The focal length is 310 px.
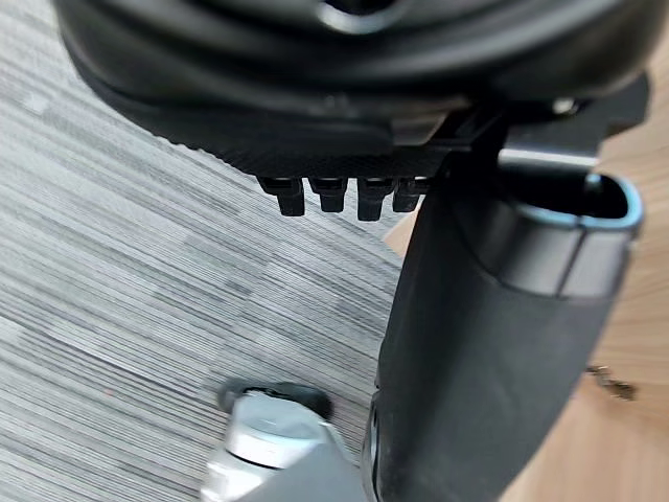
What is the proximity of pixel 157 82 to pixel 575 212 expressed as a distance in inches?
2.68

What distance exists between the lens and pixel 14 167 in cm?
51.7

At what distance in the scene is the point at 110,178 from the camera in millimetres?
553

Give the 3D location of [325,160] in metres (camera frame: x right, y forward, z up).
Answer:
(-0.005, 0.073, 0.025)

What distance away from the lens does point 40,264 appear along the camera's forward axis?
50.2cm

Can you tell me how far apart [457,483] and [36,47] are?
90.5 cm

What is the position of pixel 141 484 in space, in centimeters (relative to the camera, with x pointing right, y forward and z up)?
(-32.2, 48.4, -33.9)

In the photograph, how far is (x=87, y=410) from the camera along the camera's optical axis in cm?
48.5

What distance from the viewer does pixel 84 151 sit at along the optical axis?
1.805ft

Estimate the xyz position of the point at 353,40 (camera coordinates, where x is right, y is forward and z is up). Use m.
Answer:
(0.001, 0.040, 0.029)

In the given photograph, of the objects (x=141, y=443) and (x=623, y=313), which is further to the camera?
(x=141, y=443)

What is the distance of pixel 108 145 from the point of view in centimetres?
56.2

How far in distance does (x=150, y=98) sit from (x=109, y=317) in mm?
602

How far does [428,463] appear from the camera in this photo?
63mm

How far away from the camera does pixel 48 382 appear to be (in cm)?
47.8

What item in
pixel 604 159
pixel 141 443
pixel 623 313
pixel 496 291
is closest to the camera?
pixel 496 291

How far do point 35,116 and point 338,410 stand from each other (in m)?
0.750

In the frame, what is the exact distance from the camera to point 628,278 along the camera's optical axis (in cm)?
34.4

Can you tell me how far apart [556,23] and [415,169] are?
35 mm

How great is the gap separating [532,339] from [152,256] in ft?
2.038

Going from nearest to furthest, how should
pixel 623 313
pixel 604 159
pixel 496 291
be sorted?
pixel 496 291, pixel 604 159, pixel 623 313

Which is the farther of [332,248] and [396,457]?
[332,248]
